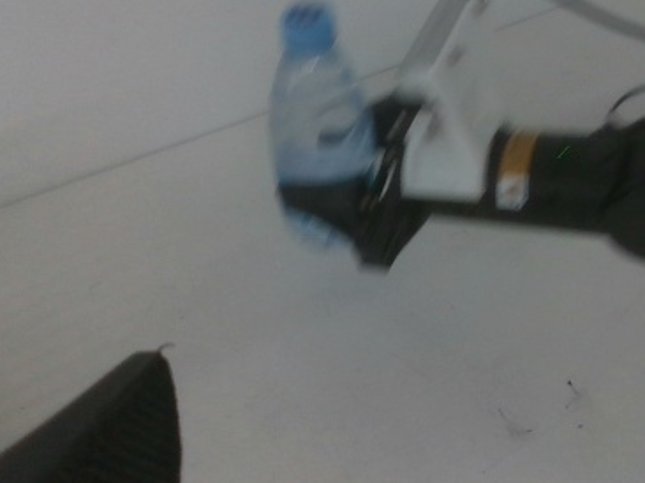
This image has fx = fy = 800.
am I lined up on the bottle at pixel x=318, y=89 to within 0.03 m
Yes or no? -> no
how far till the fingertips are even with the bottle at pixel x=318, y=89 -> approx. 355 mm
